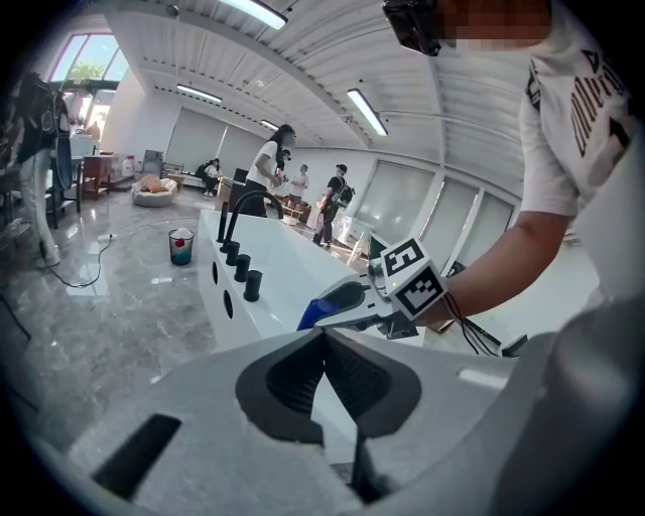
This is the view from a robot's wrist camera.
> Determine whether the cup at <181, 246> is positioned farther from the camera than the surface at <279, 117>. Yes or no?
no
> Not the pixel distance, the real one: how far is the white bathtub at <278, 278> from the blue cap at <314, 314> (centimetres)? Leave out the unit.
112.5
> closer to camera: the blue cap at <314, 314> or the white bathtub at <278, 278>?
blue cap
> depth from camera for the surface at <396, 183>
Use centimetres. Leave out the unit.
345.8
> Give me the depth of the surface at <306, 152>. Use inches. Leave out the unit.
196.4
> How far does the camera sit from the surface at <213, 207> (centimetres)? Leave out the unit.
313.7
